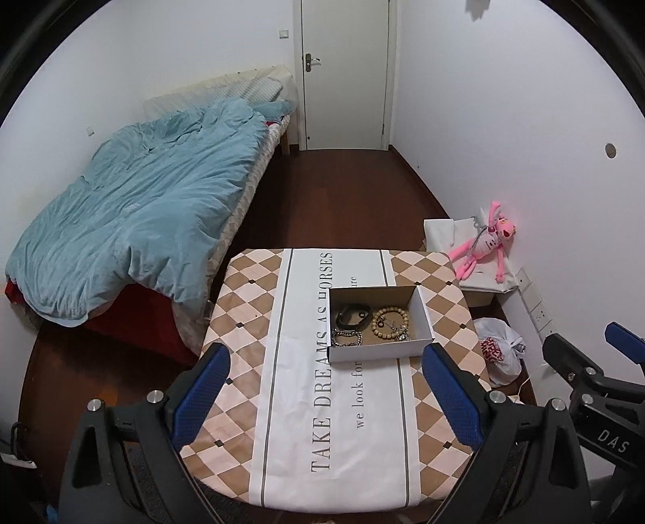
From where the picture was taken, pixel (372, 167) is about 2.04 m away.
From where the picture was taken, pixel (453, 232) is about 1.06 m away.
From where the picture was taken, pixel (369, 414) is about 0.36 m away.
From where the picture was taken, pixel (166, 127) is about 1.36 m away.
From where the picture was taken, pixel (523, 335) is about 0.74 m away.
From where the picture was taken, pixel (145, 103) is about 1.56 m away.
